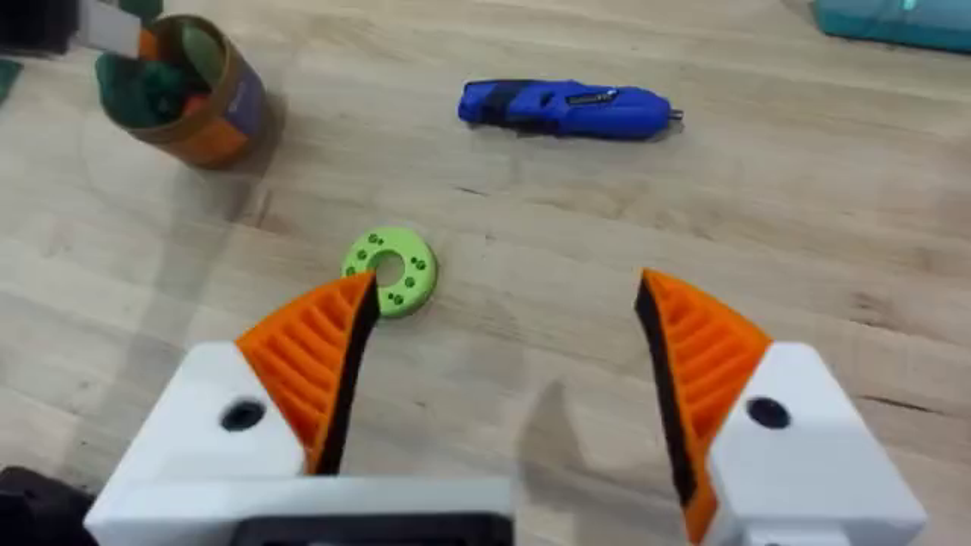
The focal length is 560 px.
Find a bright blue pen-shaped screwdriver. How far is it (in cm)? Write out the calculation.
Location: (565, 108)
Opposite edges: (461, 99), (681, 118)
Apparent size = √((681 - 461)² + (118 - 99)²) = 221 px
Actual size ≈ 21.6 cm
Depth = focal length · actual size / apparent size = 560 · 21.6 / 221 = 54.7 cm
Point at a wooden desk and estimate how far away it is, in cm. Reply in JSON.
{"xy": [789, 213], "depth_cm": 50.4}
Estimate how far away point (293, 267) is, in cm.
57.1
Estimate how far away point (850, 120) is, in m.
0.522
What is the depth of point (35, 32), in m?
0.388
